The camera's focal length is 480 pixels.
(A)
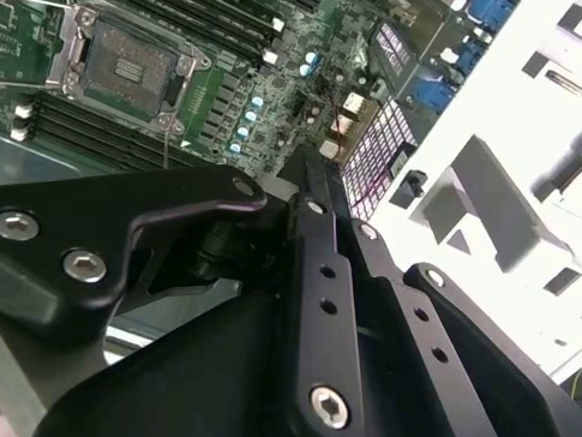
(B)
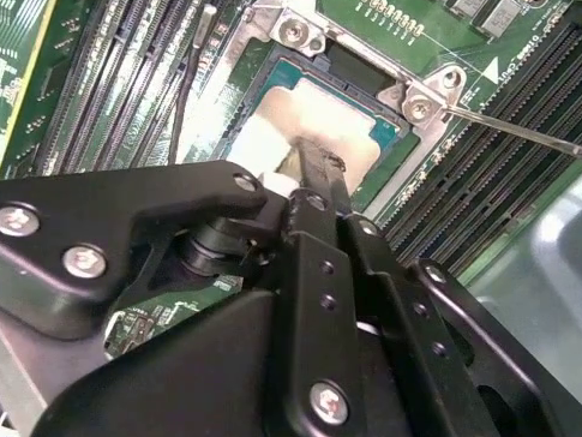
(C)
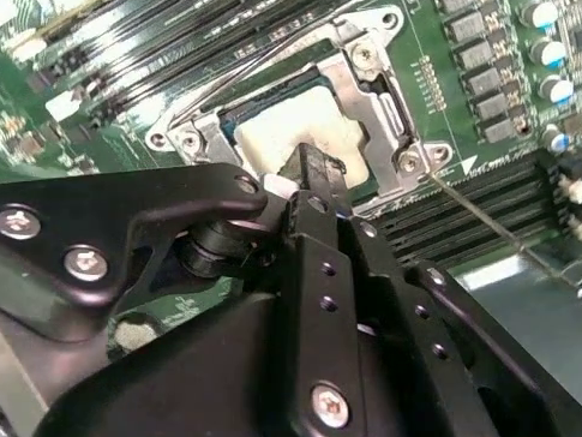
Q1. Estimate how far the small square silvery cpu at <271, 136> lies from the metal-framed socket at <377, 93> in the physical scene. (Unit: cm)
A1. 4.2

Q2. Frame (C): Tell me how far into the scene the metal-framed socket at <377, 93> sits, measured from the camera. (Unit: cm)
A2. 17.3

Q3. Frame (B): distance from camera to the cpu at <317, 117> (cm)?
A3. 14.9

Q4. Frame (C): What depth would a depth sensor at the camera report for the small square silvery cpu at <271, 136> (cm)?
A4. 17.3

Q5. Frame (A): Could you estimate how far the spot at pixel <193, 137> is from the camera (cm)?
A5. 36.2

